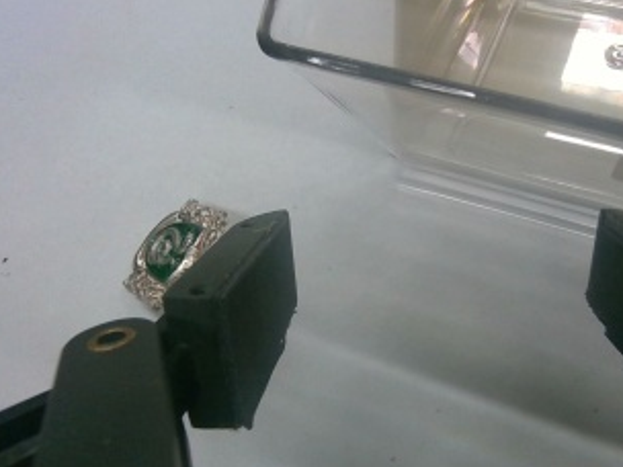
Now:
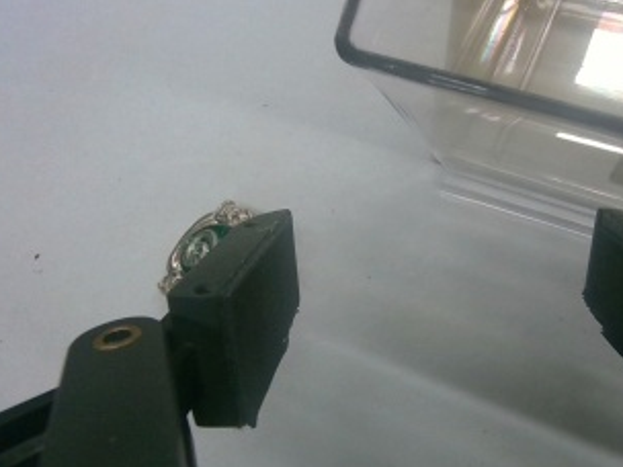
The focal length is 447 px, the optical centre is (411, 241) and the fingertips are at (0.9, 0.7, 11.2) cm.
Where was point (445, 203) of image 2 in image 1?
[406, 197]
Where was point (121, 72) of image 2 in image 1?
[90, 80]
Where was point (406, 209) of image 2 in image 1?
[366, 203]
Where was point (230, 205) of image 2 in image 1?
[193, 204]
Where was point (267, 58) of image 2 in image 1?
[232, 62]
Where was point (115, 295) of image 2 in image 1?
[83, 295]
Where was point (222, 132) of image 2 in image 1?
[187, 134]
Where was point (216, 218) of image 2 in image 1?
[180, 216]
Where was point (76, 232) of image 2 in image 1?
[44, 235]
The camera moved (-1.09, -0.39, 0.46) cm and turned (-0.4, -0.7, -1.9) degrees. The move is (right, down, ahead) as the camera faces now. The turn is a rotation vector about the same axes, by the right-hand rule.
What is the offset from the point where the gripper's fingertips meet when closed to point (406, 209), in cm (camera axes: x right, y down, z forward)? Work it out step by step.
Match in image 1: (366, 203)
Lens distortion: small
Without the rotation = (366, 203) rotated by (0.4, 0.7, 1.9) degrees = (373, 199)
Shift in x = 373 - 406 = -33 px
Pixels from centre = 373 - 411 = -38 px
Depth = (focal length * move right - pixels from centre * move ahead) / shift = (447 * (-1.09) - (-38) * 0.46) / (-33) = (-487.23 - (-17.48)) / (-33) = -469.75 / (-33) = 14.2 cm
Right of the camera = (x - centre x) * depth / focal length = (406 - 411) * 14.2 / 447 = -0.2 cm
Down from the camera = (y - centre y) * depth / focal length = (209 - 241) * 14.2 / 447 = -1.0 cm
From the fingertips = (right, down, depth) - fingertips = (-0.2, -1.0, 14.2) - (0.9, 0.7, 11.2) = (-1.1, -1.7, 3.0) cm
Between the fingers? no
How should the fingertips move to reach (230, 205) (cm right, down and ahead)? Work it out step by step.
Match in image 1: (193, 204)
Lens distortion: small
Without the rotation = (193, 204) rotated by (0.4, 0.7, 1.9) degrees = (201, 194)
Shift in x = 201 - 230 = -29 px
Pixels from centre = 201 - 411 = -210 px
Depth = (focal length * move right - pixels from centre * move ahead) / shift = (447 * (-1.09) - (-210) * 0.46) / (-29) = (-487.23 - (-96.6)) / (-29) = -390.63 / (-29) = 13.5 cm
Right of the camera = (x - centre x) * depth / focal length = (230 - 411) * 13.5 / 447 = -5.5 cm
Down from the camera = (y - centre y) * depth / focal length = (205 - 241) * 13.5 / 447 = -1.1 cm
From the fingertips = (right, down, depth) - fingertips = (-5.5, -1.1, 13.5) - (0.9, 0.7, 11.2) = (-6.4, -1.8, 2.3) cm
Between the fingers? no
